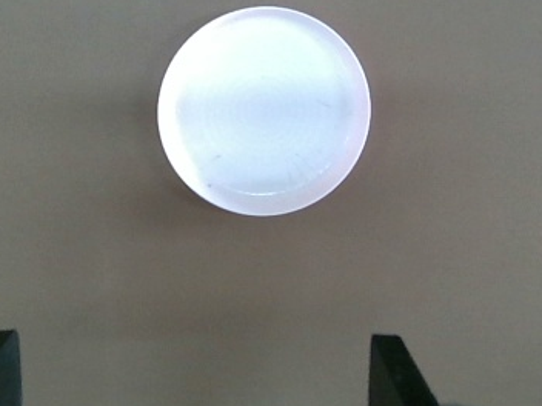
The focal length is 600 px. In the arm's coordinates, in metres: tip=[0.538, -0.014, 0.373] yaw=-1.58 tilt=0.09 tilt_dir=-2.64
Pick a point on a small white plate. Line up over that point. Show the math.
Small white plate: pixel (264, 113)
Going straight down, the gripper lands at: (204, 118)
Error right in the image ≈ 0.053 m
Error up in the image ≈ 0.003 m
Image right, in the arm's axes = (cos(yaw), sin(yaw)) = (cos(-1.58), sin(-1.58)) = (-0.009, -1.000)
Image up, in the arm's axes = (-sin(yaw), cos(yaw)) = (1.000, -0.009)
Move = error right · image right + error up · image up = 0.053 · (-0.009, -1.000) + 0.003 · (1.000, -0.009) = (0.003, -0.053) m
New position = tip + move = (0.538, -0.014) + (0.003, -0.053) = (0.541, -0.067) m
Length of the move = √(0.003² + (-0.053)²) = 0.053 m
Lined up before moving (within 0.02 m)? 0.053 ≥ 0.02, so no
